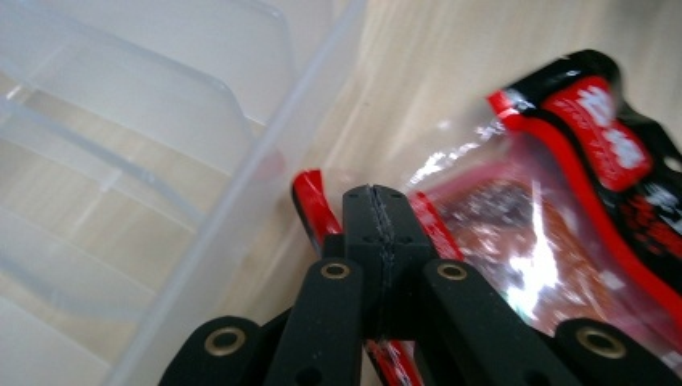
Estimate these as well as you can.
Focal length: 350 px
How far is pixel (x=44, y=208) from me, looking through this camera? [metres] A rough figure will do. 0.13
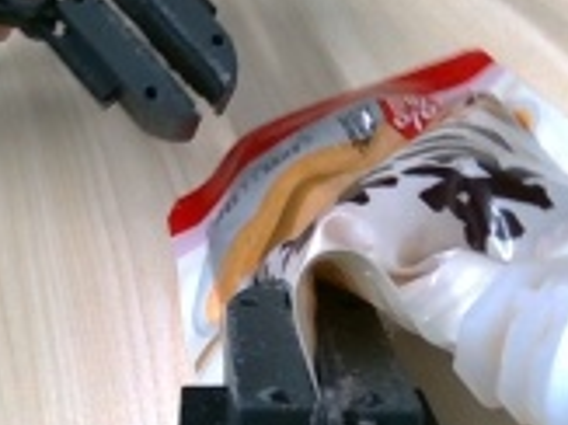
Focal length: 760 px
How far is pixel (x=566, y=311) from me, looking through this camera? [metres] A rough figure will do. 0.09
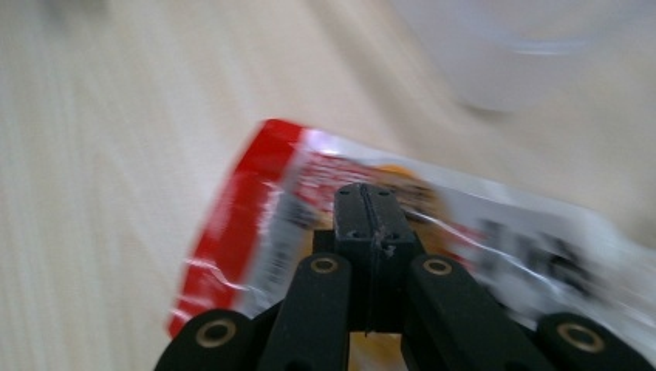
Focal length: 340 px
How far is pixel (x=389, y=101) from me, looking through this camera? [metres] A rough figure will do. 0.14
